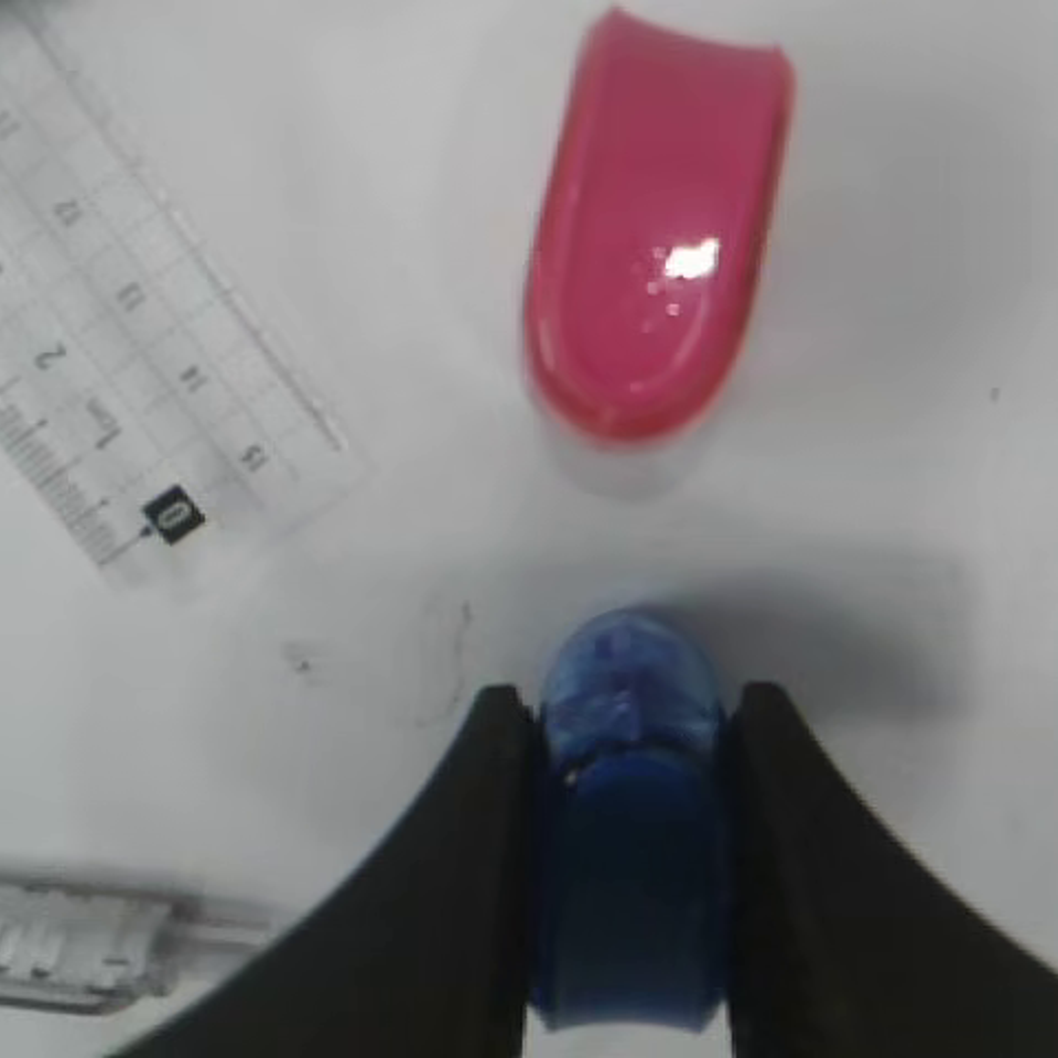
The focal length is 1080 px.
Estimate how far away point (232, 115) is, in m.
0.119
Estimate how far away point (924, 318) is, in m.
0.124
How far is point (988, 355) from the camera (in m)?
0.125
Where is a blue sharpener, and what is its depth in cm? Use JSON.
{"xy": [631, 847], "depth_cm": 9.9}
